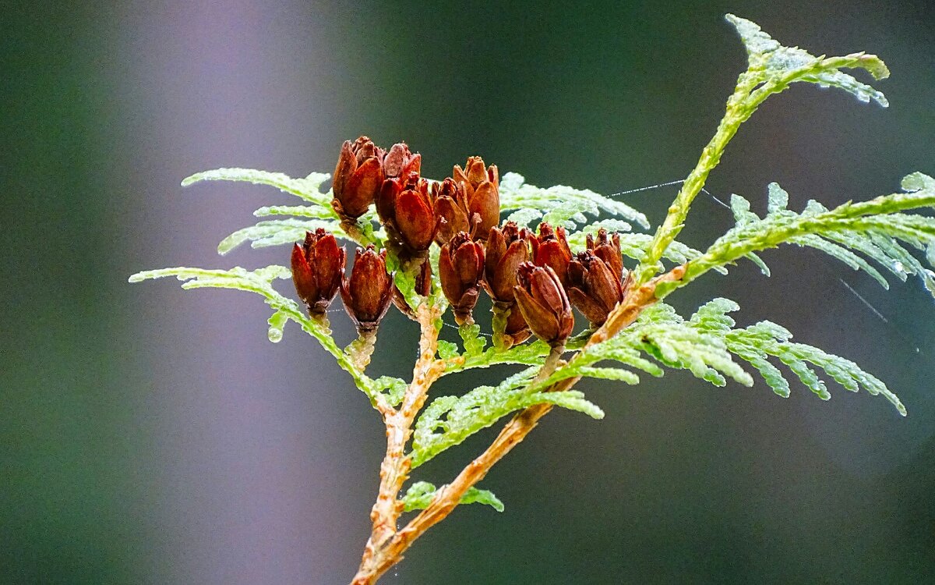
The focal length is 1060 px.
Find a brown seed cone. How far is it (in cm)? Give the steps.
Position in the image: (461, 274)
Edge pixels: (461, 232), (462, 324)
Apparent size = √((462 - 461)² + (324 - 232)²) = 92 px
Actual size ≈ 1.1 cm
Distance from the camera = focal length · actual size / apparent size = 1060 · 1.1 / 92 = 12.7 cm
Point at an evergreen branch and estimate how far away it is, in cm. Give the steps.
Position in the image: (746, 102)
Edge pixels: (636, 280), (855, 53)
Apparent size = √((855 - 636)² + (280 - 53)²) = 315 px
Actual size ≈ 3.8 cm
Distance from the camera = focal length · actual size / apparent size = 1060 · 3.8 / 315 = 12.8 cm
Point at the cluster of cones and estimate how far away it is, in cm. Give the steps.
Position in the image: (460, 257)
Edge pixels: (308, 232), (622, 294)
Apparent size = √((622 - 308)² + (294 - 232)²) = 320 px
Actual size ≈ 3.9 cm
Distance from the camera = focal length · actual size / apparent size = 1060 · 3.9 / 320 = 12.9 cm
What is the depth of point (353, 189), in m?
0.136
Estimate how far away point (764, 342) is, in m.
0.131
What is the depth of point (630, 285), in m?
0.126
